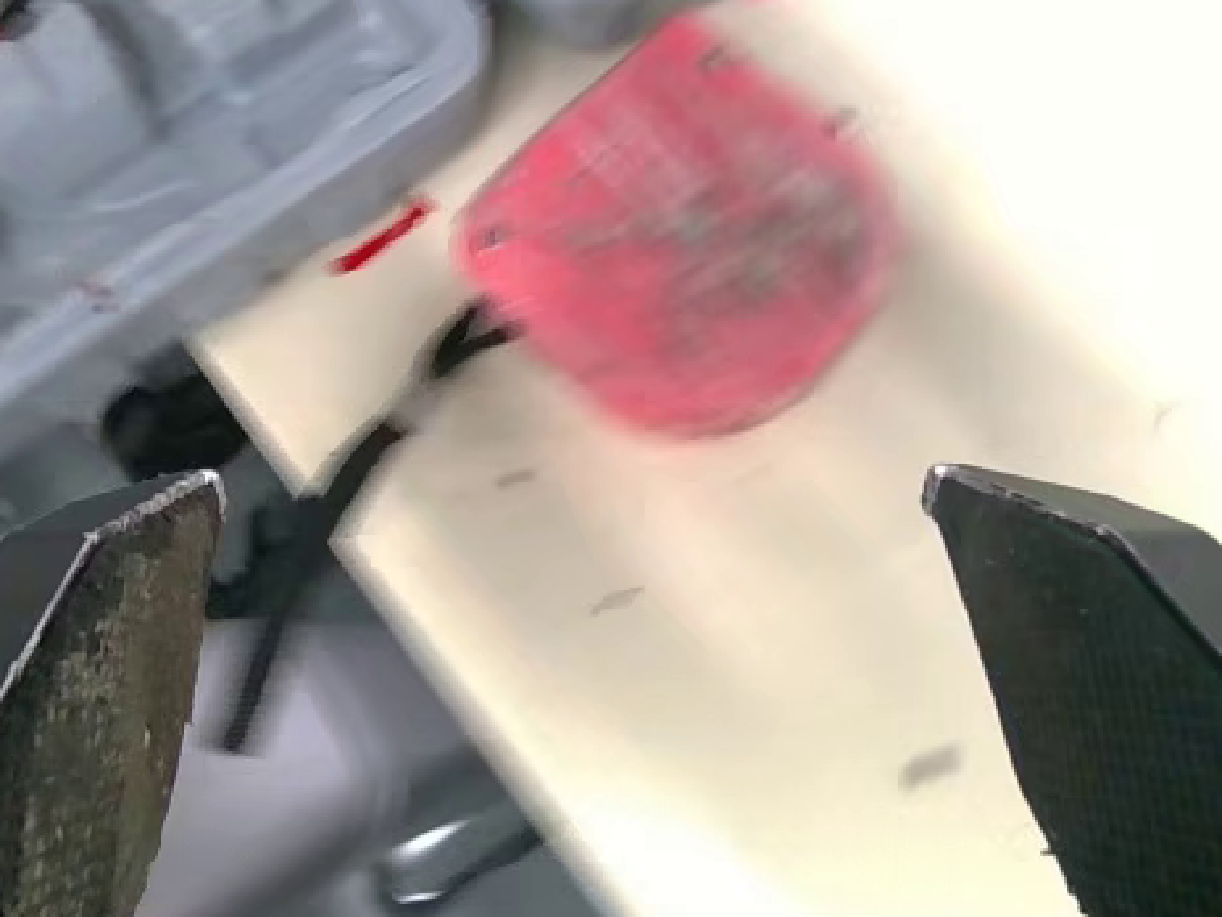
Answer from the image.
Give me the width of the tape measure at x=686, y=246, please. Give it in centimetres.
The breadth of the tape measure at x=686, y=246 is about 5.8 centimetres.
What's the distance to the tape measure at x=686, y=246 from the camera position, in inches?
The distance from the camera to the tape measure at x=686, y=246 is 6.1 inches.
